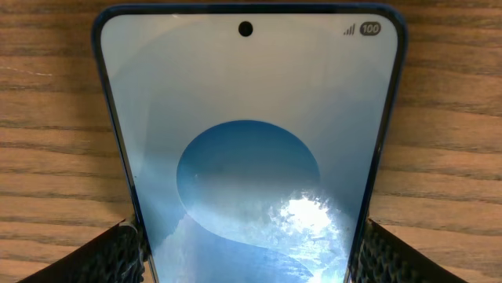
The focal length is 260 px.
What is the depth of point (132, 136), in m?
0.075
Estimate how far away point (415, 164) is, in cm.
8.4
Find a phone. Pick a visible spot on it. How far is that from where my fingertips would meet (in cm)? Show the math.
Where the fingertips would meet: pixel (250, 232), depth ~ 9.5 cm
Phone: pixel (249, 86), depth ~ 6.7 cm
Ahead = object depth - fingertip depth = 6.7 - 9.5 = -2.8 cm
Right of the fingertips ~ 0.0 cm
Down from the fingertips ~ -4.8 cm
Total distance = sqrt(ahead**2 + right**2 + down**2) = sqrt((-2.8)**2 + 0.0**2 + (-4.8)**2) = 5.6 cm
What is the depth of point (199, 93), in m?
0.069
